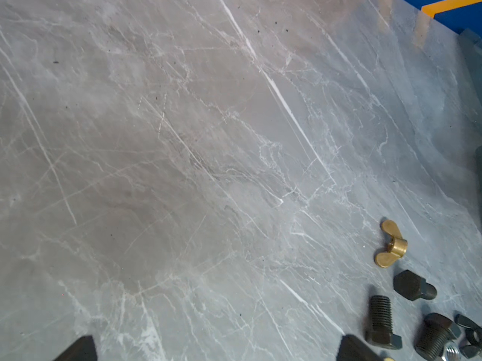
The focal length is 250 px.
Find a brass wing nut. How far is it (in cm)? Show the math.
Position in the image: (396, 249)
Edges: (388, 266), (396, 224)
Span in the image = √((396 − 388)² + (266 − 224)²) = 43 px
Real span ≈ 4.5 cm
Depth = focal length × real span / span in the image = 250 × 4.5 / 43 = 26.2 cm
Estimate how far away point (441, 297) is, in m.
0.274
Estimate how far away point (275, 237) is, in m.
0.222
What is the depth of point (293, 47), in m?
0.283
